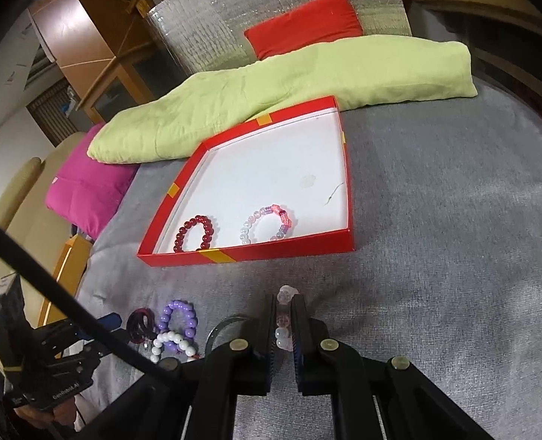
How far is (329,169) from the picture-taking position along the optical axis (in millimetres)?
245

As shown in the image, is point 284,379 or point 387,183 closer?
point 284,379

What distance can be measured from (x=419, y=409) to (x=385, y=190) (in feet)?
0.639

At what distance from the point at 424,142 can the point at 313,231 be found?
181mm

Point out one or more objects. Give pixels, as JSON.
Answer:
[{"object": "pale pink bead bracelet", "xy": [285, 295]}]

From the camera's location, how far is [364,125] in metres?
0.282

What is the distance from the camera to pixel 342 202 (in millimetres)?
208

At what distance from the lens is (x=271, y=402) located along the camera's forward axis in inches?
4.88

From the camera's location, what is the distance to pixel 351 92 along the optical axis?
11.70 inches

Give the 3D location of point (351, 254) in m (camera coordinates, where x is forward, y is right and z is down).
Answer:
(0.174, 0.064, 0.027)

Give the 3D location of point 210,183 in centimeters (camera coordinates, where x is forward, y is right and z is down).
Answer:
(33.9, -9.2, -5.6)

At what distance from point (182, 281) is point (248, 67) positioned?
2.063ft

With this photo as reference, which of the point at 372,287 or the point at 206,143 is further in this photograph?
the point at 206,143

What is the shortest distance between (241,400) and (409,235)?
0.611 feet

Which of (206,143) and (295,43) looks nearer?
(206,143)

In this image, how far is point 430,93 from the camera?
258 millimetres

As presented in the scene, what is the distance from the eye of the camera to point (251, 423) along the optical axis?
117 mm

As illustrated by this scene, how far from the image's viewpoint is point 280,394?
0.414ft
